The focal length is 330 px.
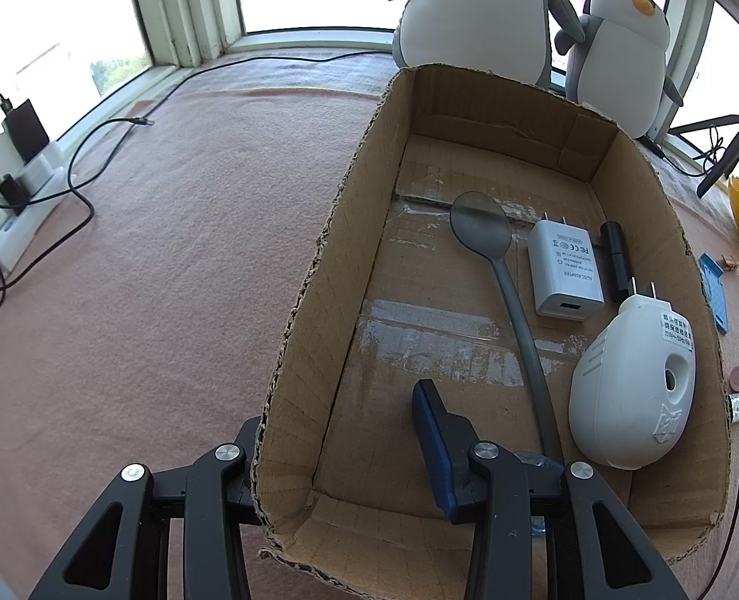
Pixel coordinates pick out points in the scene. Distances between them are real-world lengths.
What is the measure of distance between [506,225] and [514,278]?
1.45 inches

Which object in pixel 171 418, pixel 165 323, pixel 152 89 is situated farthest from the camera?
pixel 152 89

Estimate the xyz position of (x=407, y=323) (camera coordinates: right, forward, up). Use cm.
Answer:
(1.7, 14.6, -1.1)

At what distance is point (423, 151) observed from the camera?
0.211 meters

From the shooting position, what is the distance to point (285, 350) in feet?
0.251

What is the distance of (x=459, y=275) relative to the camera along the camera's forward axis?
0.527ft

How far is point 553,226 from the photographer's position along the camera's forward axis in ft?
0.498

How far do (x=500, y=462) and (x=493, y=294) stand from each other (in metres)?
0.099

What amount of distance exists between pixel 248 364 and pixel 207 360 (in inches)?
0.85

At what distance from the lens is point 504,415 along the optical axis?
12.4 cm

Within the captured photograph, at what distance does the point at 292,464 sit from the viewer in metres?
0.084

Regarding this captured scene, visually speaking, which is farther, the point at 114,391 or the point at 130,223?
the point at 130,223

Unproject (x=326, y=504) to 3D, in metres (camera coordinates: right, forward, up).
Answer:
(-0.015, 0.103, -0.075)

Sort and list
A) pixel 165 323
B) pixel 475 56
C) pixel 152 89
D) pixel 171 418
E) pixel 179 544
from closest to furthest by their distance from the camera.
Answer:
pixel 179 544 < pixel 171 418 < pixel 165 323 < pixel 475 56 < pixel 152 89

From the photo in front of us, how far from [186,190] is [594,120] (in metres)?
0.302

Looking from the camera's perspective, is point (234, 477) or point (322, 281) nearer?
point (234, 477)

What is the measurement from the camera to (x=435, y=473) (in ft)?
0.274

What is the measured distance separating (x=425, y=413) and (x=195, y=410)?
0.332 feet

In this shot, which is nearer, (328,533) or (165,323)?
(328,533)

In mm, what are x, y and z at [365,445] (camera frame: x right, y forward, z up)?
(-1, 118, -56)

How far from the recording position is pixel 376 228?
6.27 inches

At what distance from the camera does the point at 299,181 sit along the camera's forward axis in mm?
203

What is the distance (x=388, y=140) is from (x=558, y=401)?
153 millimetres
